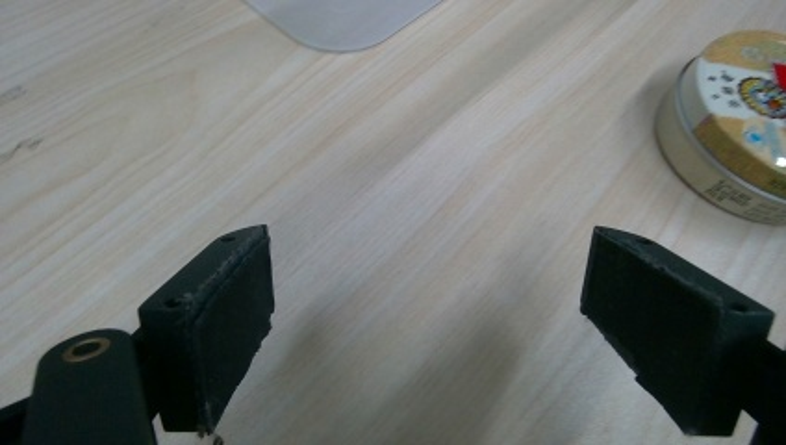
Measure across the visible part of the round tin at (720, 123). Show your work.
Actual size ≈ 6.2 cm
Edge pixels: (720, 38), (720, 208)
Apparent size = 208 - 38 = 170 px
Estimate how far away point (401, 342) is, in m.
0.12
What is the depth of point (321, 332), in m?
0.12
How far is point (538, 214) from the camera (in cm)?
14.0
